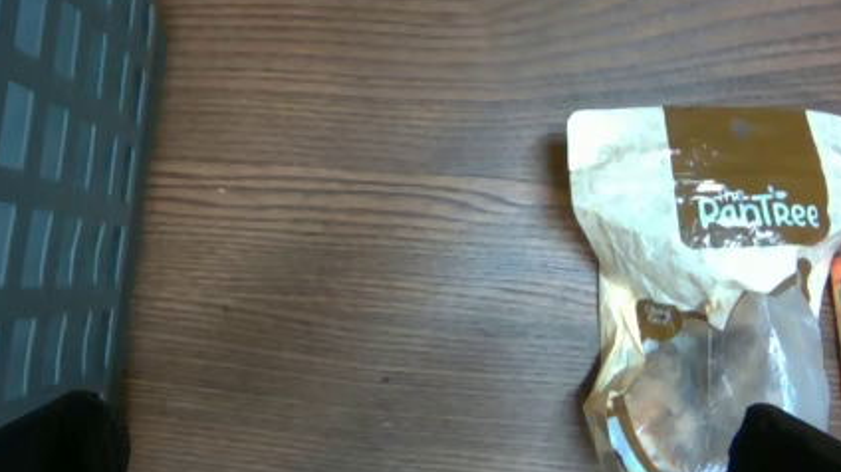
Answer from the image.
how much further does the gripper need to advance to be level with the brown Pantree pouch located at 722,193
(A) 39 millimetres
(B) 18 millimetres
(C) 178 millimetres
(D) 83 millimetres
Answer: C
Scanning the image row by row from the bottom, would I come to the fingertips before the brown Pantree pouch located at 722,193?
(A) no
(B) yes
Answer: B
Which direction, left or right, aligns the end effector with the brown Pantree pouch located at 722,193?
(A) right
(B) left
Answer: A
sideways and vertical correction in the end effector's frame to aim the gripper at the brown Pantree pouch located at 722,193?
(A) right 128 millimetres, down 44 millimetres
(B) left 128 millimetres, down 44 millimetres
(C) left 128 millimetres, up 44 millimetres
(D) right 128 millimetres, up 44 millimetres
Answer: A
